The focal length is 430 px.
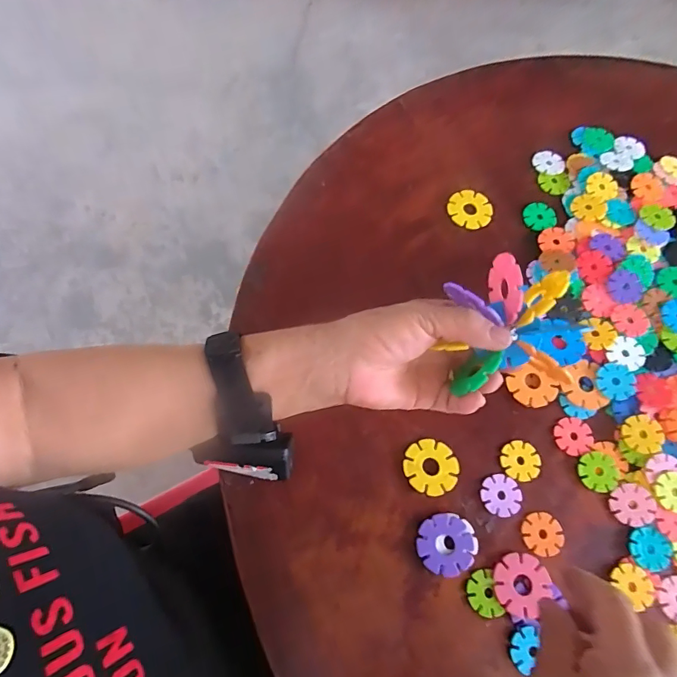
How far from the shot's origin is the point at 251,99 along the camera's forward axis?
113.5cm

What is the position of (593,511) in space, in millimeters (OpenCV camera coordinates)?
(201, 139, 358)

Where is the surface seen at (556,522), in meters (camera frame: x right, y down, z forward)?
(0.169, 0.145, 0.350)

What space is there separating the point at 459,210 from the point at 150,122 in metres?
0.94

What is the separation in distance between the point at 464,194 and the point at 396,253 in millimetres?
99

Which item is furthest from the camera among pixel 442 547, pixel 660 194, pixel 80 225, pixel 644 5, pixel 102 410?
pixel 644 5

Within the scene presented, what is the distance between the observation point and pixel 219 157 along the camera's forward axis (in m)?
1.08

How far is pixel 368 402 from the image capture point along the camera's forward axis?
278 mm

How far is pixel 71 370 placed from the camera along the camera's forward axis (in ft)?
0.82

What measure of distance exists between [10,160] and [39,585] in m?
1.20

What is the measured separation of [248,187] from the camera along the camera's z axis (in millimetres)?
1072

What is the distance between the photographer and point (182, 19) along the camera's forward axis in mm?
1124

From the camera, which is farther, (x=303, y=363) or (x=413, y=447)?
(x=413, y=447)

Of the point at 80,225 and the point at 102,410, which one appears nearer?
the point at 102,410

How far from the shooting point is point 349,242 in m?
0.42

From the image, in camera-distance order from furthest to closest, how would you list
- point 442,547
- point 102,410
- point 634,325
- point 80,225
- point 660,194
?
point 80,225
point 660,194
point 634,325
point 442,547
point 102,410

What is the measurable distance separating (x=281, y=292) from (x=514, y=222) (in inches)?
9.49

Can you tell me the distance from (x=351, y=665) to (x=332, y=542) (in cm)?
8.0

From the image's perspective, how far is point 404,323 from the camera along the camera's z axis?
0.875 ft

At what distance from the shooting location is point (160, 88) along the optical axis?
107.9 centimetres

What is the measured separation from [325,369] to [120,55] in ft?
4.04

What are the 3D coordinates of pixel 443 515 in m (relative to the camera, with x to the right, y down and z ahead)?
(0.080, 0.139, 0.340)

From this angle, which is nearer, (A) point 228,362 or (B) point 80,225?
(A) point 228,362
